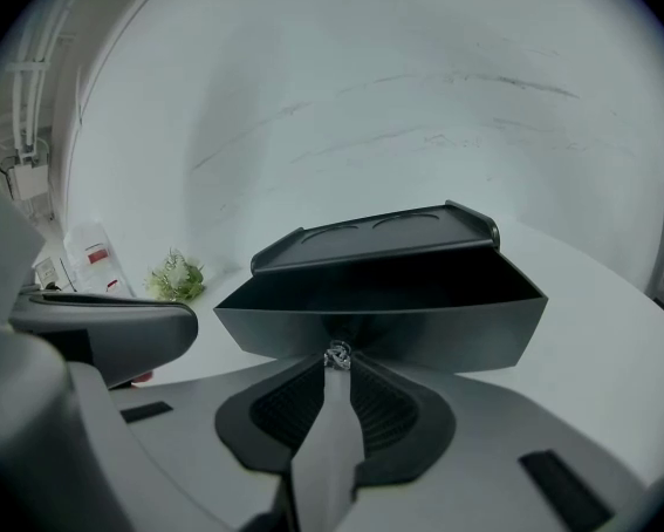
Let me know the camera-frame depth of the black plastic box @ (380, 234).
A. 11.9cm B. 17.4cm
B.
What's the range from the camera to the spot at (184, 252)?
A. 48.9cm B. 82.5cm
A.
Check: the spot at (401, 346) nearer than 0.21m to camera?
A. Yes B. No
A.
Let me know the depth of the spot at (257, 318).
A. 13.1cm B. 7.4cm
A.
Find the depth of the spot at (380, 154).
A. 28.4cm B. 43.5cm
A.
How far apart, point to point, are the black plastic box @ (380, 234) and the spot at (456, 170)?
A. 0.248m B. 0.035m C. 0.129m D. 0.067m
A.
